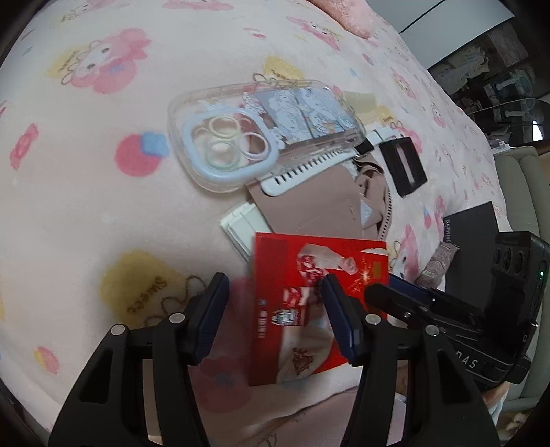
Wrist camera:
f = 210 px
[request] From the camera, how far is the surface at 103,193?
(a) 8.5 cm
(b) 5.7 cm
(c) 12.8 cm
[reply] a
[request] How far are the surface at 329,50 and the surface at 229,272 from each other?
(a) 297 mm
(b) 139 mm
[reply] a
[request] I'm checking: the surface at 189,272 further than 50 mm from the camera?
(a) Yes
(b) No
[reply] a
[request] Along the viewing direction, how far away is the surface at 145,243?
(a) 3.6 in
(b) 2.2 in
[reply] a
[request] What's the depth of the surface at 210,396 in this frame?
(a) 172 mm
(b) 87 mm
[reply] b
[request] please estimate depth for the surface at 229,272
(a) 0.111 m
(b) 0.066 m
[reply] a
